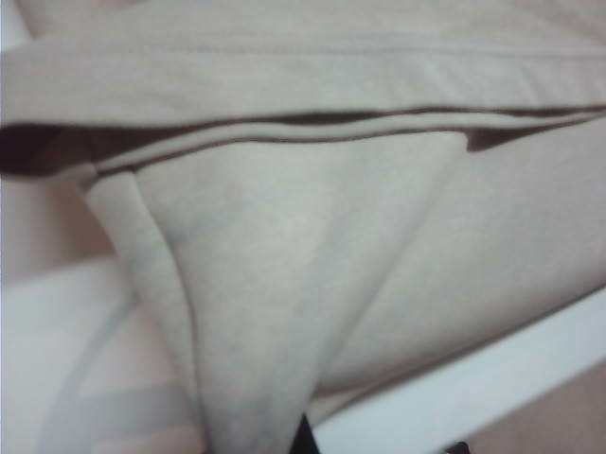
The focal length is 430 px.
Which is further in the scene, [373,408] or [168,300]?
[373,408]

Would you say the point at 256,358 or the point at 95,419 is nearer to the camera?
the point at 256,358

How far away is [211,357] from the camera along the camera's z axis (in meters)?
0.099

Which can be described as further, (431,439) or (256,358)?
(431,439)

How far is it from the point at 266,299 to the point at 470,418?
0.298ft

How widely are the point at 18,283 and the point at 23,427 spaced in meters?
0.039

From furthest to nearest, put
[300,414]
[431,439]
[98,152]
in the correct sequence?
[431,439]
[98,152]
[300,414]

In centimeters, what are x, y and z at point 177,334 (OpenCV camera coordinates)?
(-3.2, 2.5, 10.2)

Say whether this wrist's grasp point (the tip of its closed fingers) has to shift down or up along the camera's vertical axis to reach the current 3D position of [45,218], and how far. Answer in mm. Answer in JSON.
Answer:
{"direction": "up", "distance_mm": 41}

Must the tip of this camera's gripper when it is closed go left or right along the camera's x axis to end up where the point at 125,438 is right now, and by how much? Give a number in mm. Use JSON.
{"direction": "left", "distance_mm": 45}

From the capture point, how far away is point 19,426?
117 mm

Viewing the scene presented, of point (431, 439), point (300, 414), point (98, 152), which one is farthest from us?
point (431, 439)

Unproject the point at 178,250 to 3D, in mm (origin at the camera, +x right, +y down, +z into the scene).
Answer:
(-34, 6, 111)

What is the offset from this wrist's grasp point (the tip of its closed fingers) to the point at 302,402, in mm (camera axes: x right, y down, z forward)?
(7, 3, 7)

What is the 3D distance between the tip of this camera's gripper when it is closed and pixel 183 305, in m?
0.031

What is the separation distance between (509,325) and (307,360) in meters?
0.088

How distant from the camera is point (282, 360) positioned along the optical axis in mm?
103

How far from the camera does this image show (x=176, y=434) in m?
0.129

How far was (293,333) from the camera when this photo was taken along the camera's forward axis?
10.8 centimetres

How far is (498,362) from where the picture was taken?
0.506 ft

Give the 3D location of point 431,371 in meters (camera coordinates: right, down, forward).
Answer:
(0.040, 0.048, 0.144)

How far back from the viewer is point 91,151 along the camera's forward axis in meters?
0.116

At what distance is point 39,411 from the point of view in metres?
0.119

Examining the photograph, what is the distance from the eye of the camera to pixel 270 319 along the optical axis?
10.6 cm

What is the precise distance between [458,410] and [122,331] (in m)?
0.112

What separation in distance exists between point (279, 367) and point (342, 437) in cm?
4.4

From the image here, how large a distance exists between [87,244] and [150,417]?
5.4 centimetres
